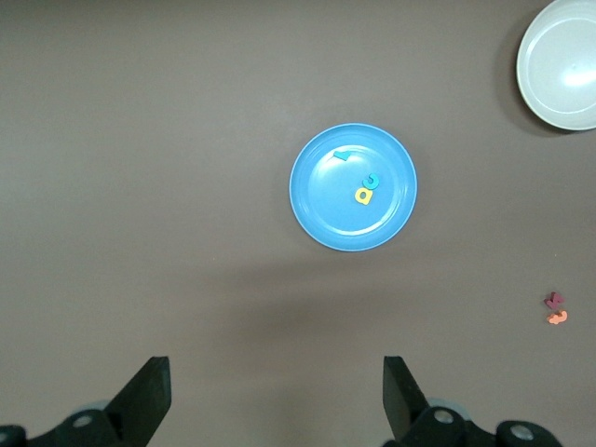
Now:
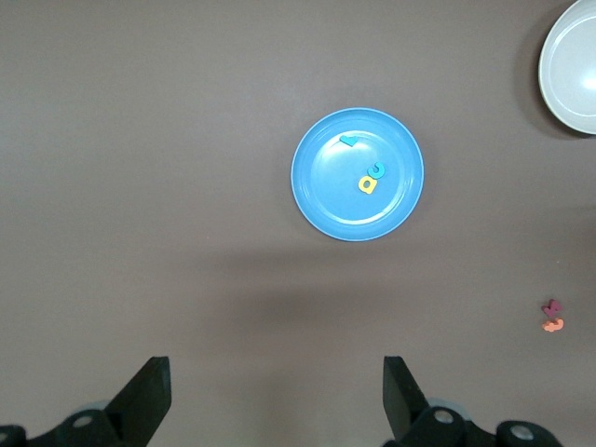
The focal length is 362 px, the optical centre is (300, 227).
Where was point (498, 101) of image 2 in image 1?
[482, 105]
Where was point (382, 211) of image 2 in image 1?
[380, 220]
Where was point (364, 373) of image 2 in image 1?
[376, 380]
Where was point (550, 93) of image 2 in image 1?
[530, 95]
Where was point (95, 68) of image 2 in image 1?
[96, 106]
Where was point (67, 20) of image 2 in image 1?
[67, 64]
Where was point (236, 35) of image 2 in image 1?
[226, 65]
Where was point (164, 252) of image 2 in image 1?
[173, 276]
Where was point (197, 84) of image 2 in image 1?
[193, 113]
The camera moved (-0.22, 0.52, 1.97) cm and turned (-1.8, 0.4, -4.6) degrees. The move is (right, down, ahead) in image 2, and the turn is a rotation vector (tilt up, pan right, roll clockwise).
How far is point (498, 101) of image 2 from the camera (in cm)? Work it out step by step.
Same point in image 1: (482, 105)
Lens distortion: small
Corrected for the turn = (482, 105) rotated by (1.8, -0.4, 4.6) degrees = (490, 108)
Shift in x = 490 − 498 = -8 px, too small to triangulate
Depth ≈ 54.0 cm
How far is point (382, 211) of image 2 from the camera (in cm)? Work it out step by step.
Same point in image 1: (380, 220)
Lens distortion: small
Corrected for the turn = (380, 220) rotated by (1.8, -0.4, 4.6) degrees = (378, 215)
Shift in x = 378 − 382 = -4 px, too small to triangulate
Depth ≈ 56.0 cm
